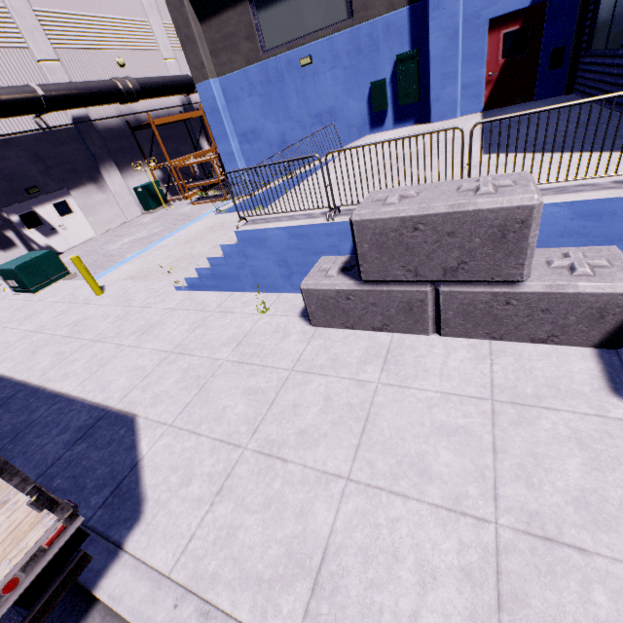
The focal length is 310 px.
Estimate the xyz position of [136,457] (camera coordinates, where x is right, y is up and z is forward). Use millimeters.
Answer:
(-2160, -1799, 3852)

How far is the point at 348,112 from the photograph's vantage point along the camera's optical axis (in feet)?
42.3

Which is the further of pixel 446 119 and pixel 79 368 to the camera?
pixel 446 119

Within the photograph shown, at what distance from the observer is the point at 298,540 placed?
8.87 feet

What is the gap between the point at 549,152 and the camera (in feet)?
17.9

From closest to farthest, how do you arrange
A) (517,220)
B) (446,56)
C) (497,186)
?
(517,220) → (497,186) → (446,56)

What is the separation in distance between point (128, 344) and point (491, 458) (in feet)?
20.6

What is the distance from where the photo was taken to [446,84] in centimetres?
1079

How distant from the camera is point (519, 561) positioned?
7.45 feet

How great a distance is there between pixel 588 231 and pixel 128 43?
24.6m

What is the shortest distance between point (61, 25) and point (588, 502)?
80.3 ft

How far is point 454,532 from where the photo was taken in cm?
250

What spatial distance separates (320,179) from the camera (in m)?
8.00

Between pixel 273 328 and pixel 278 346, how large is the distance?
539mm

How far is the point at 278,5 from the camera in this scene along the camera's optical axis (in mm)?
11797

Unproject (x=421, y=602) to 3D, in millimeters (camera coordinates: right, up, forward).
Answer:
(779, -2066, 2215)

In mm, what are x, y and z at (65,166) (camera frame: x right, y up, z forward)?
(-12237, 7197, 15508)

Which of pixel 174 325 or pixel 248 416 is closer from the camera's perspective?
pixel 248 416

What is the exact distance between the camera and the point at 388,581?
2344 millimetres

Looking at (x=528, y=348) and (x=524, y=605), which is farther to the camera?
(x=528, y=348)

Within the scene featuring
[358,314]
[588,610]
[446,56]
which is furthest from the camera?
[446,56]

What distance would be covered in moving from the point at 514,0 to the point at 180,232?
13530mm

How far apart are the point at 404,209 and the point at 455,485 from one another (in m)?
2.84
